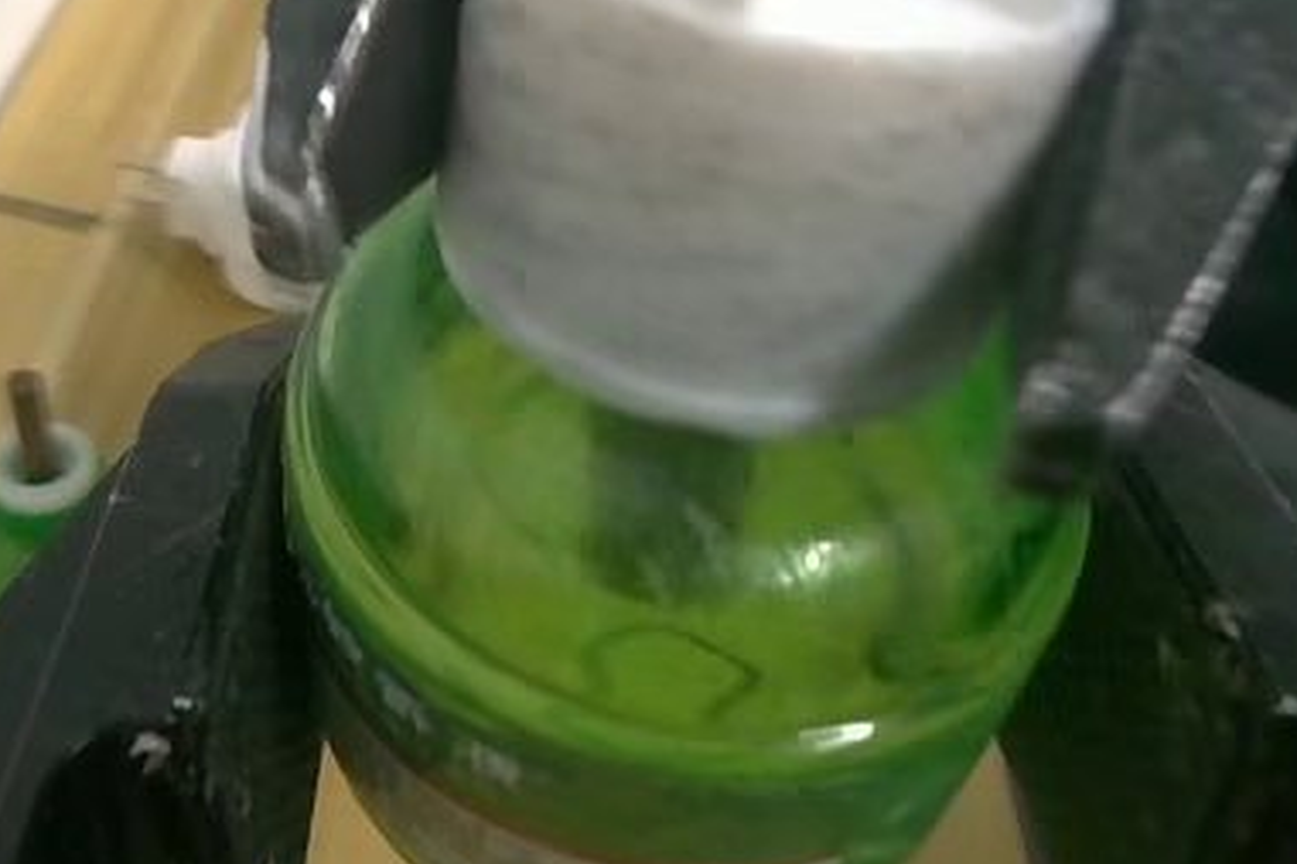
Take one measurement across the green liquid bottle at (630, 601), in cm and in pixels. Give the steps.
True size ≈ 3.7 cm
Endpoints: (287, 514), (1015, 699)
Size in the image = √((1015 − 287)² + (699 − 514)²) = 751 px
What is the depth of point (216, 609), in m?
0.062
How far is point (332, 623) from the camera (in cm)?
6.8
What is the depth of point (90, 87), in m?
0.474
